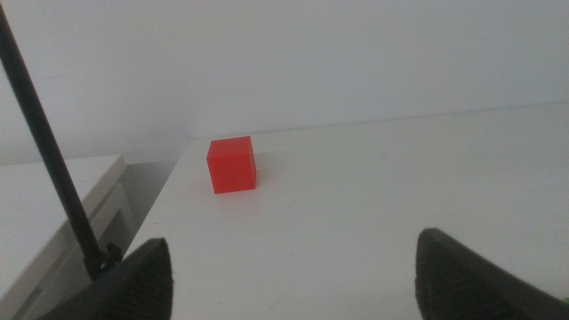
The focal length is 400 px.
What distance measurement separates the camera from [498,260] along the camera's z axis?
34.4 cm

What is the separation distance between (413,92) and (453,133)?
0.09m

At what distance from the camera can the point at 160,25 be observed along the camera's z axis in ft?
1.93

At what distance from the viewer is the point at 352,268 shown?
0.36 metres

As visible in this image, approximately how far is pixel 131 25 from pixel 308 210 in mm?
381

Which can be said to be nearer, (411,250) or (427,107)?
(411,250)

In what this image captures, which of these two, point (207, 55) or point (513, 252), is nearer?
point (513, 252)

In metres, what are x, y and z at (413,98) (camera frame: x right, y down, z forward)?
(0.199, -0.096, 0.622)

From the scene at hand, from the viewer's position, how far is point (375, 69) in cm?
60.4

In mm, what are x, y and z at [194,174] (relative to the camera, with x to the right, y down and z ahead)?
(-130, 21, 581)

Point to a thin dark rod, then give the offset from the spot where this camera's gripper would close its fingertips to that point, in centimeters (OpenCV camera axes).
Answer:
[49,151], offset (-25.9, -4.1, 32.1)

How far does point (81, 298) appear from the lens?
0.08 meters

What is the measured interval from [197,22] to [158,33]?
0.201ft

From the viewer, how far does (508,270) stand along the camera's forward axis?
33.2 cm

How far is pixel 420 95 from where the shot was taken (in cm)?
62.0

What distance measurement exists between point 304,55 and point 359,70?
8.6cm

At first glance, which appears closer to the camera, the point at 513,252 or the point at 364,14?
the point at 513,252

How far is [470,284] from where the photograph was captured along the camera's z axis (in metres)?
0.09

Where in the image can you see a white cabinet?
(53, 196)
